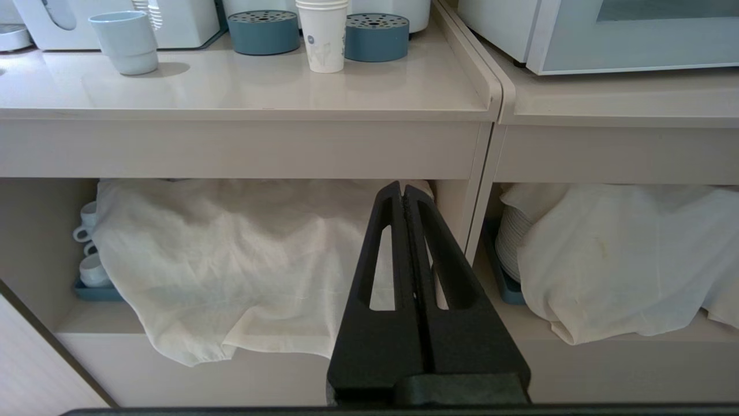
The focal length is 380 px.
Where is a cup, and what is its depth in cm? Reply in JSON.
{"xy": [124, 30], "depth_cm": 51.8}
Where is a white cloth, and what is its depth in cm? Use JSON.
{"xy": [229, 253], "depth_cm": 75.1}
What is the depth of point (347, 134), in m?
0.48
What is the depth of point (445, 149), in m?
0.49
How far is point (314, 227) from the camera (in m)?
0.73
